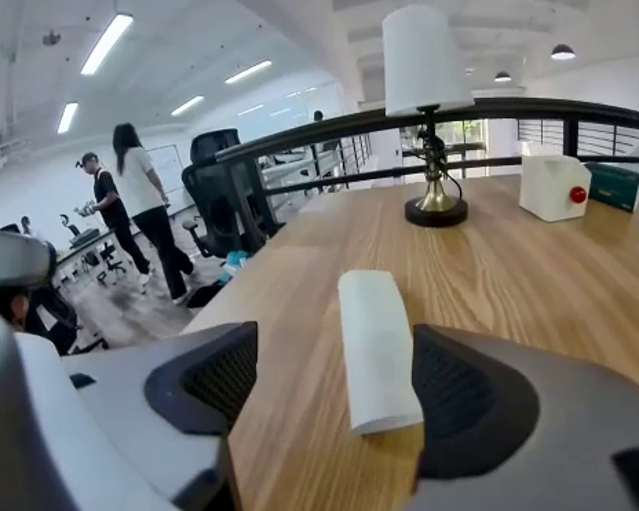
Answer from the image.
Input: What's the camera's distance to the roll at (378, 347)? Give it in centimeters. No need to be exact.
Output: 16 cm.
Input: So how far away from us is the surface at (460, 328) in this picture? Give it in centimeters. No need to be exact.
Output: 18 cm.
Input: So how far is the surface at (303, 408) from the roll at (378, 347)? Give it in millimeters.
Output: 80 mm.
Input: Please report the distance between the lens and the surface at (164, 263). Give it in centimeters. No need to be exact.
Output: 179 cm.
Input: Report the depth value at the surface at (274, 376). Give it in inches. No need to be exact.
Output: 7 in.
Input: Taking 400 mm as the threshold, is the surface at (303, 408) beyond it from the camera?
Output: No.
